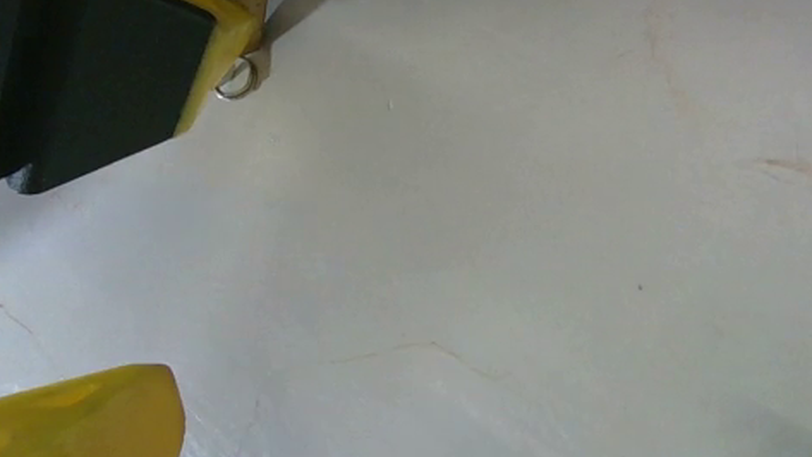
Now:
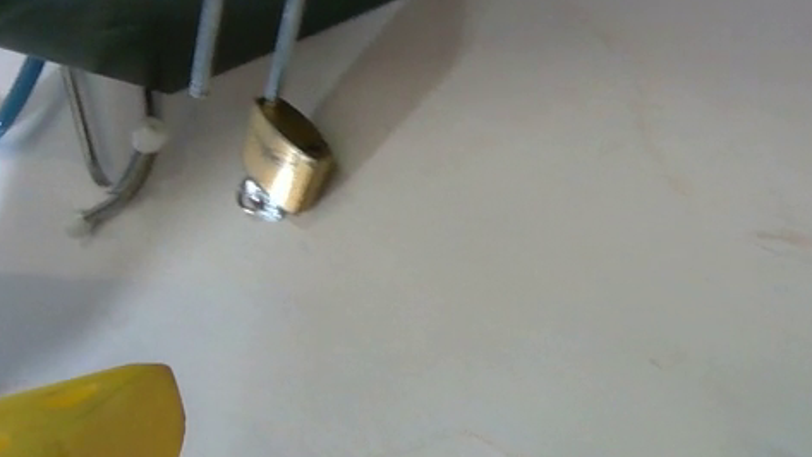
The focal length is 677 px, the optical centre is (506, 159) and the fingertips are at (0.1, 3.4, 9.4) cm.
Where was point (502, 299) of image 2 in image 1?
[482, 210]
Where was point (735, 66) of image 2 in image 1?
out of view
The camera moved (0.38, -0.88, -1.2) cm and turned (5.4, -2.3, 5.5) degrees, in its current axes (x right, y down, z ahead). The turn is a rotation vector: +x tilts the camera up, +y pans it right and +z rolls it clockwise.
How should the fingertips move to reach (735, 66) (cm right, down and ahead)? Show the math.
In image 1: out of view, so can't triangulate
Estimated depth ≈ 15.6 cm
Right of the camera = (x - centre x) * depth / focal length = (735 - 506) * 15.6 / 677 = 5.3 cm
Down from the camera = (y - centre y) * depth / focal length = (66 - 159) * 15.6 / 677 = -2.1 cm
Offset = (right, down, depth) - fingertips = (5.3, -2.1, 15.6) - (0.1, 3.4, 9.4) = (5.2, -5.5, 6.2) cm
Between the fingers? no
